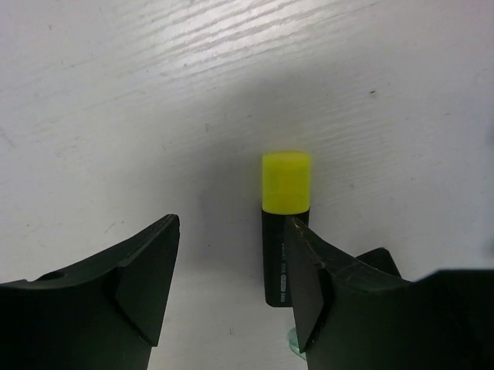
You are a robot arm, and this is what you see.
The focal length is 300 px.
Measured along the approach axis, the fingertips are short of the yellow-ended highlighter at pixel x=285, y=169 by 3.0 centimeters.
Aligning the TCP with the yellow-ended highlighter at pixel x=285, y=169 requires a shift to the right.
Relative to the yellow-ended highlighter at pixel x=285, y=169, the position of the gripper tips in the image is lower.
